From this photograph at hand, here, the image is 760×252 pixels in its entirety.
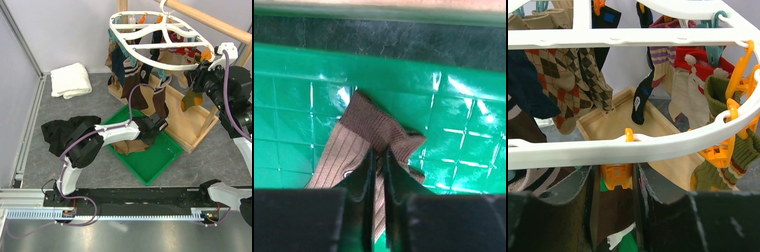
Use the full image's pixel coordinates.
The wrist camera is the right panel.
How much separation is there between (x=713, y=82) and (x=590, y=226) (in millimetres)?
243

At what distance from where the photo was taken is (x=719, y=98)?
273mm

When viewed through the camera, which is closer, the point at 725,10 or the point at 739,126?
the point at 739,126

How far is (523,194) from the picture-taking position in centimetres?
3.3

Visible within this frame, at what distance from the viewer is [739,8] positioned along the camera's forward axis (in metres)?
0.495

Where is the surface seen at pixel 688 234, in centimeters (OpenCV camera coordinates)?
(1.1, 2.2, 4.2)

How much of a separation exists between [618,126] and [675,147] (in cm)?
57.7

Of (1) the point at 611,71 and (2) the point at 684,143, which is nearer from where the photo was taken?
(2) the point at 684,143

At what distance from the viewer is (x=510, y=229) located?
3.0cm

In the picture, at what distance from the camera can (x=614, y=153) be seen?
107mm

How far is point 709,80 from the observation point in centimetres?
27.1

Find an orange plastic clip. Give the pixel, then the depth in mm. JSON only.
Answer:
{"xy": [616, 174], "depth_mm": 128}

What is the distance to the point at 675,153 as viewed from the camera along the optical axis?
0.116 m

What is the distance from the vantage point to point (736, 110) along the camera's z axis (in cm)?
13.8

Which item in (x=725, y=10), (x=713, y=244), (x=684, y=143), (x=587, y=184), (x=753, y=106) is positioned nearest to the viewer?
(x=713, y=244)

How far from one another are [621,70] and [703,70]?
17.02 inches

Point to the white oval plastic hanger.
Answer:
[610, 149]

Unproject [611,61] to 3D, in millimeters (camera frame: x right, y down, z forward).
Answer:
(-76, -212, 673)

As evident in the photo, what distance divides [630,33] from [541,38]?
8.2cm
